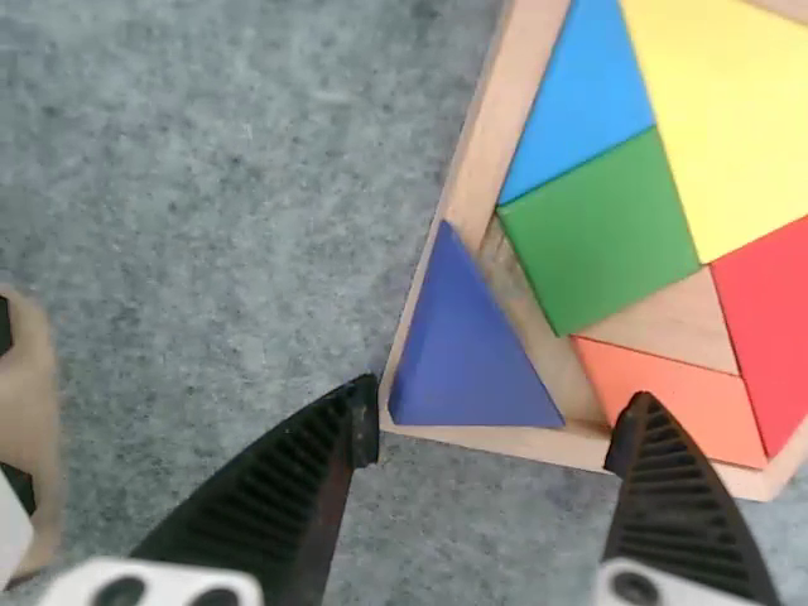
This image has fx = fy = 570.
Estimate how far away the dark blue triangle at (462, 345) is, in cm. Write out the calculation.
Actual span ≈ 3.3 cm
Edges: (391, 385), (508, 320)
Apparent span = √((508 − 391)² + (385 − 320)²) = 134 px
Distance from the camera = focal length × actual span ÷ apparent span = 570 × 3.3 ÷ 134 = 14.0 cm
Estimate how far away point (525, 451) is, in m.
0.15
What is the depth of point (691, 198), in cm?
12.4
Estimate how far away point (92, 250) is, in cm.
12.5
